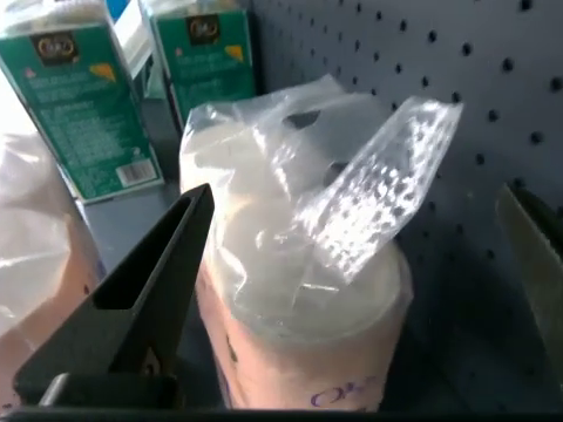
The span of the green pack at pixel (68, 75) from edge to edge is 4.1 inches.
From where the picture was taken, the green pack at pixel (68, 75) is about 15.1 inches away.
